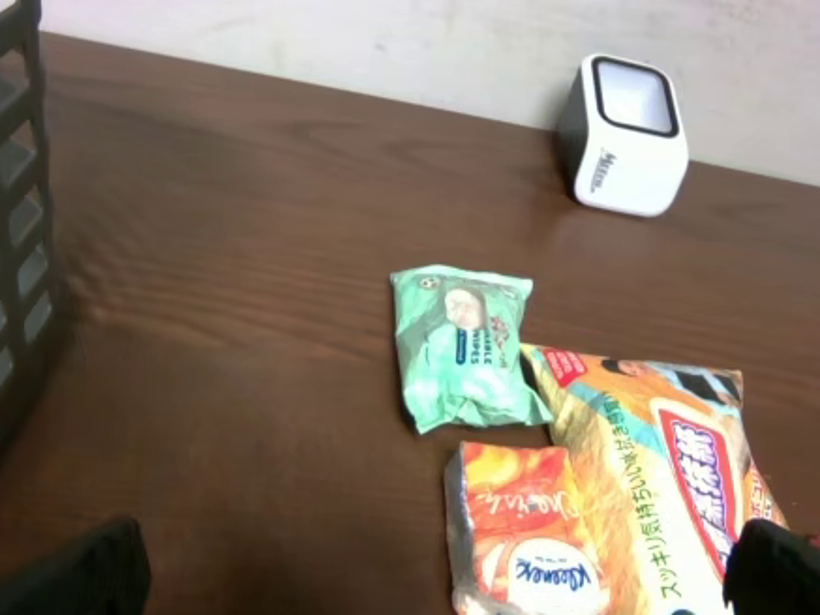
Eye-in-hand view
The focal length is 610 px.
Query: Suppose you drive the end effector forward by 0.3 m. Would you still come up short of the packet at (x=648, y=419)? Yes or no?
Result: No
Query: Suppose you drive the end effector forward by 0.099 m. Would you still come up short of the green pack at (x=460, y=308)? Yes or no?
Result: Yes
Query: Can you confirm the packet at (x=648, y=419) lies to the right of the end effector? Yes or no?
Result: Yes
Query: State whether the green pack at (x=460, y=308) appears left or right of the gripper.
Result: Right
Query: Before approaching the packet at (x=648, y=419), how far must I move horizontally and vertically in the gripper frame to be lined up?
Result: Right by 0.093 m, down by 0.075 m
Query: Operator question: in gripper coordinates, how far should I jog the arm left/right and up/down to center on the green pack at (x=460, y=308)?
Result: Right by 0.014 m, down by 0.053 m
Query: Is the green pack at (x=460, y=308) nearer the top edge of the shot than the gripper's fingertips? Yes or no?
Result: Yes
